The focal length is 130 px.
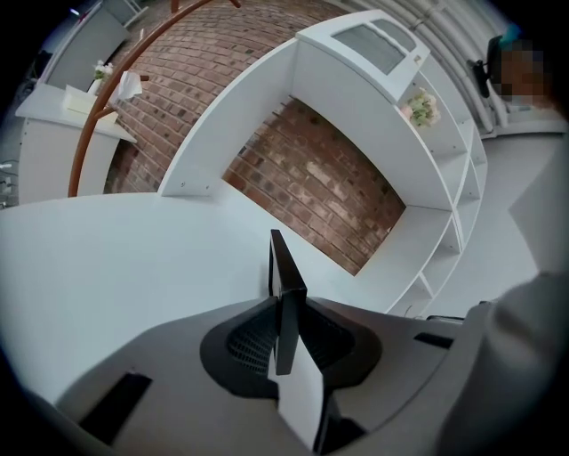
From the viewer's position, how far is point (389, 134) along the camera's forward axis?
0.958 ft

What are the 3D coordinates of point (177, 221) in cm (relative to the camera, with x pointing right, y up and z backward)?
(-20.7, 1.4, -21.5)

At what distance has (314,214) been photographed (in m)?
0.570

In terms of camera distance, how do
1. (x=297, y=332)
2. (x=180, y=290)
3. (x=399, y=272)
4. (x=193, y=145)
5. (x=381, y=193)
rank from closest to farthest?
(x=297, y=332) < (x=180, y=290) < (x=193, y=145) < (x=399, y=272) < (x=381, y=193)

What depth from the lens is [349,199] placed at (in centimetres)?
56.5

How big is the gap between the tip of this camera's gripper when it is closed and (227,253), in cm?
19.0

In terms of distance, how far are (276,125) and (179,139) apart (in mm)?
452

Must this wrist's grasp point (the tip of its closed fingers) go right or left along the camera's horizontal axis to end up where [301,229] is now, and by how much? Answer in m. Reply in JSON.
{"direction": "right", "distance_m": 0.060}

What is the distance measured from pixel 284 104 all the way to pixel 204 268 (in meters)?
0.660

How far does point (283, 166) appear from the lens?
51.7 cm

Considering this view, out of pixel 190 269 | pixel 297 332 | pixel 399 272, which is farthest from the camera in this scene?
pixel 399 272

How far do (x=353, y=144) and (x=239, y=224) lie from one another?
58.6cm

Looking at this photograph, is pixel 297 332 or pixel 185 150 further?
pixel 185 150

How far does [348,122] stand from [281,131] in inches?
10.41

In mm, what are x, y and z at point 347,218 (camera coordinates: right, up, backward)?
(279, 47, -585)

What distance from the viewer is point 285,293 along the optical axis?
0.286 ft

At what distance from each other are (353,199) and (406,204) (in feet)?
0.880

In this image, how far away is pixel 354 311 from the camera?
0.073 metres

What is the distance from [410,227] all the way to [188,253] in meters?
0.705

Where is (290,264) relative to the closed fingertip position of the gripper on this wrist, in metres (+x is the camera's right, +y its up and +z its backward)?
(-0.005, 0.023, -0.002)

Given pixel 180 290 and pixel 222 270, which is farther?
pixel 222 270

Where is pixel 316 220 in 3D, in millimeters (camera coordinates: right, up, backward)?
(134, 37, -578)

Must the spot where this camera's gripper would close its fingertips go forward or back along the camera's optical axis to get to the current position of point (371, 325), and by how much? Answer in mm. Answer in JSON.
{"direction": "back", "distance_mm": 57}

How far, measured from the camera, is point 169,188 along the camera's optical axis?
23.7 centimetres

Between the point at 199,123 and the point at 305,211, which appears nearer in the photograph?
the point at 199,123

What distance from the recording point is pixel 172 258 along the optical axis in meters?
0.149

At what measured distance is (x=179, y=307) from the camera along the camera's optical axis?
10.8cm
